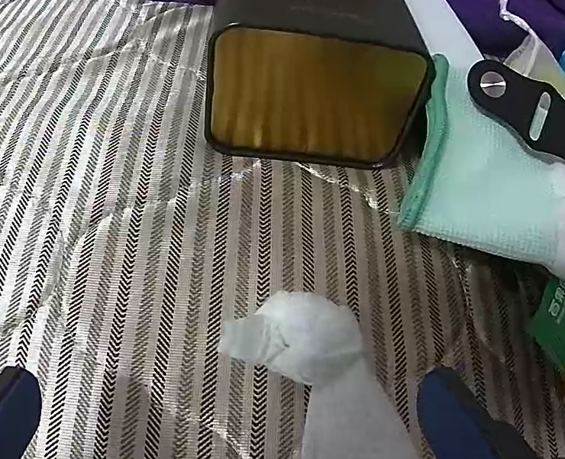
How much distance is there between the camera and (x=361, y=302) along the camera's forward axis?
163 mm

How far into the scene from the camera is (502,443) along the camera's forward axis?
0.079m

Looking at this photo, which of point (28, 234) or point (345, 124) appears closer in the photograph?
point (28, 234)

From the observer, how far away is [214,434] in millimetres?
130

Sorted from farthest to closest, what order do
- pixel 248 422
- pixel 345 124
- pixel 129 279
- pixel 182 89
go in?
pixel 182 89 → pixel 345 124 → pixel 129 279 → pixel 248 422

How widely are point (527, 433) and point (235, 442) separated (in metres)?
0.105

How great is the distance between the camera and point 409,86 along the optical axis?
16.2cm

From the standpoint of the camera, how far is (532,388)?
0.503 ft

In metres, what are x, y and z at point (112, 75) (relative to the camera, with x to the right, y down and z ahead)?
(-0.082, -0.077, 0.211)

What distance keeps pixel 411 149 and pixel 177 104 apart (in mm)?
109

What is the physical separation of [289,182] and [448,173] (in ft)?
0.207

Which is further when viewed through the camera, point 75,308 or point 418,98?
point 418,98

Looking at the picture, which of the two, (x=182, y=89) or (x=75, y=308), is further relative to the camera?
(x=182, y=89)

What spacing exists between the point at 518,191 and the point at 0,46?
268 mm

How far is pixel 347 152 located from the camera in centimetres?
19.1

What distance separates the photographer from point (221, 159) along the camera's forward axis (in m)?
0.189

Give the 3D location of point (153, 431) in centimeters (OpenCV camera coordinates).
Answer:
(-3.7, 6.0, 12.7)

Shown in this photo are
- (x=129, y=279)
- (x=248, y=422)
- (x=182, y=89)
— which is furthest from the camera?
(x=182, y=89)

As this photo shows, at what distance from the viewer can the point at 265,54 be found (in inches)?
5.94

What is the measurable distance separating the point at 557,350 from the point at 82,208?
0.178 meters

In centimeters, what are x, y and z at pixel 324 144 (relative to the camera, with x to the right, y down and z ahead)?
(1.7, -3.4, 18.8)

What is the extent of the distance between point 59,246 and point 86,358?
0.045 meters

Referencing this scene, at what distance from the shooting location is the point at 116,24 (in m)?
0.239
